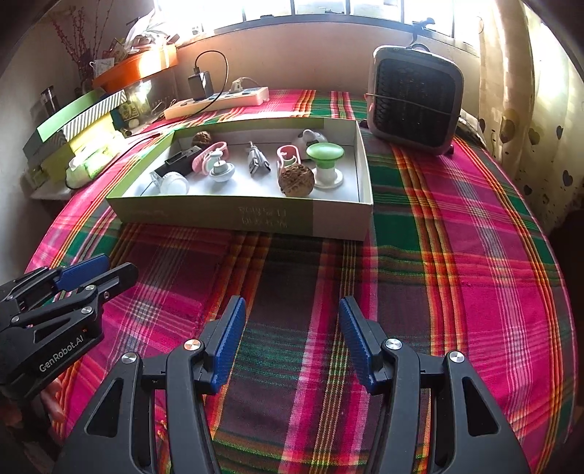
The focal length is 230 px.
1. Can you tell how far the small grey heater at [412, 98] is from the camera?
That's 0.186 m.
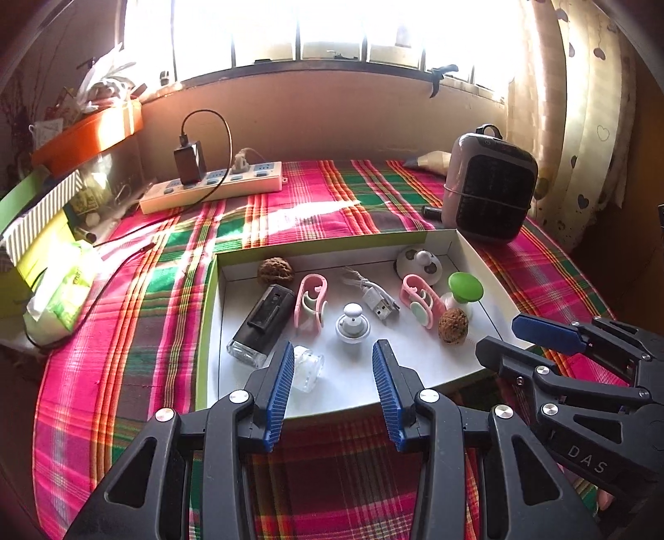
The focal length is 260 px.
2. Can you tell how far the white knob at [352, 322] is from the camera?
That's 0.180 m.
